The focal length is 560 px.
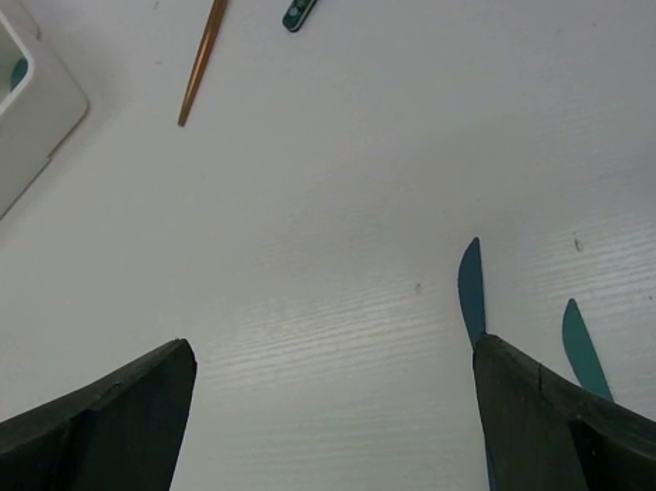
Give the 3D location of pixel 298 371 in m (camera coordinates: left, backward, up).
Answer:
(0.019, -0.352, -0.080)

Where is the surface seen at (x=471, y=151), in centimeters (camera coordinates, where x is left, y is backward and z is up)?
(-8.7, -33.5, 5.6)

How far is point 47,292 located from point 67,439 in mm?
405

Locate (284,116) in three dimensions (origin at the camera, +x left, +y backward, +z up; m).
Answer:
(0.030, -0.391, 0.088)

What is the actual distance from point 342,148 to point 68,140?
24.2 centimetres

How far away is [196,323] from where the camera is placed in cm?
38.8

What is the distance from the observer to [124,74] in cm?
45.6

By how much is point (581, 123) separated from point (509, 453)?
0.833 ft

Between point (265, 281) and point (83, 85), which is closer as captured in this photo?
point (265, 281)

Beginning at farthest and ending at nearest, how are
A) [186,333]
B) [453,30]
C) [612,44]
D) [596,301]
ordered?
[186,333]
[453,30]
[612,44]
[596,301]

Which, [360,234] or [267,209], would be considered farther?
[267,209]

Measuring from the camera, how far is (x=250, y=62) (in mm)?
410

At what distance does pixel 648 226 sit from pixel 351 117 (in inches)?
7.47

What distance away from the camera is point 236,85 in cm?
41.2

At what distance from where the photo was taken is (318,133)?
378mm

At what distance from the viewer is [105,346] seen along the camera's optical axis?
1.360 feet

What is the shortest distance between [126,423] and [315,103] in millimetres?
309

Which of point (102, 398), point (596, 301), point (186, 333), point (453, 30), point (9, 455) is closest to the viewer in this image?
point (9, 455)

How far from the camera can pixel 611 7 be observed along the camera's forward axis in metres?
0.319

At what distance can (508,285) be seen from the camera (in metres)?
0.312

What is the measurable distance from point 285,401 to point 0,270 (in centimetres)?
28.4

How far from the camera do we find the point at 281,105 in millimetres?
393

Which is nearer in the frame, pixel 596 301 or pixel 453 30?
pixel 596 301
